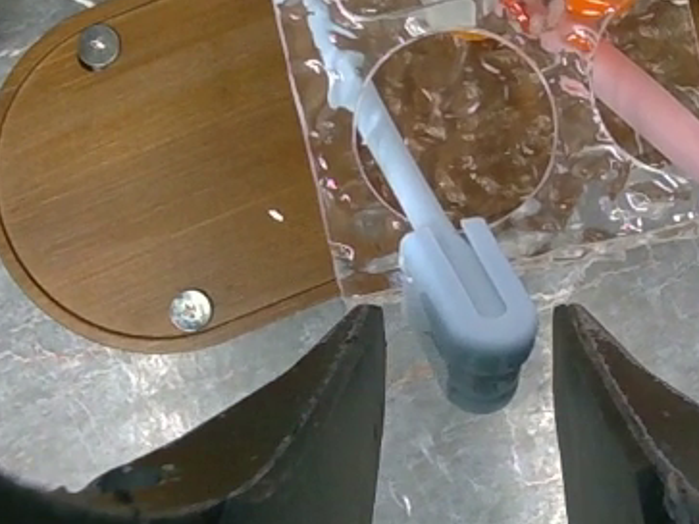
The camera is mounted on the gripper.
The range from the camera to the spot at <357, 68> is 15 centimetres.
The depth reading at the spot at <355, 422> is 11 centimetres.
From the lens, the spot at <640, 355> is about 25 centimetres away.
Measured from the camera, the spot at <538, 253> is 16 centimetres away.
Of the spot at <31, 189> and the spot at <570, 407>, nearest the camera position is the spot at <570, 407>.
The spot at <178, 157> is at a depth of 24 centimetres.
